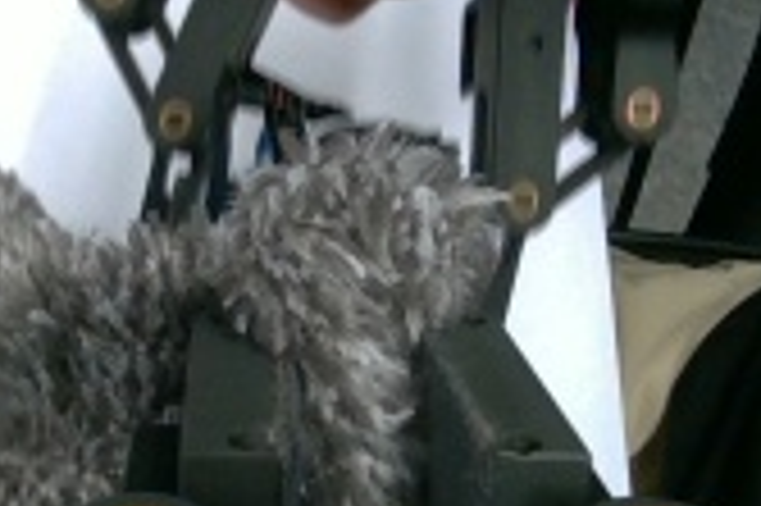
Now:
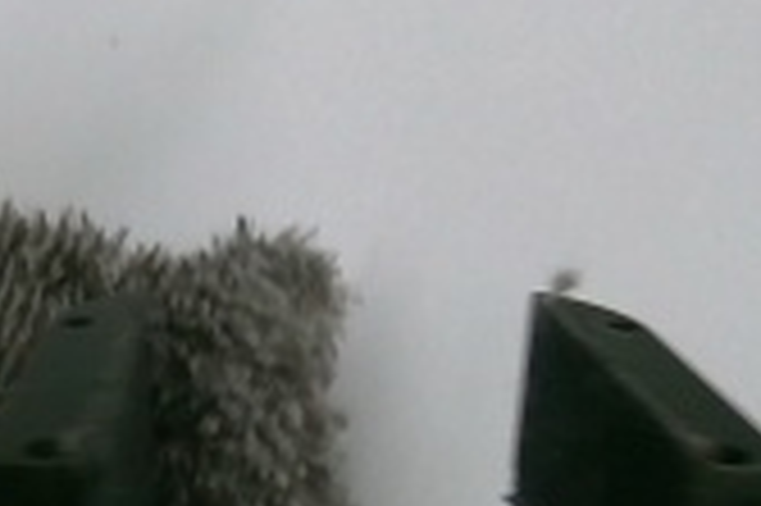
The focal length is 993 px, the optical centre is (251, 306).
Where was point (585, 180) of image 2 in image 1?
out of view
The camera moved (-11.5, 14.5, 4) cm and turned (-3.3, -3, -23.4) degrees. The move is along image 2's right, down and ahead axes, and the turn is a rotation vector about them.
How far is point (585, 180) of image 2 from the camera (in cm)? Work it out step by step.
In image 1: out of view, so can't triangulate
Depth: about 17.1 cm
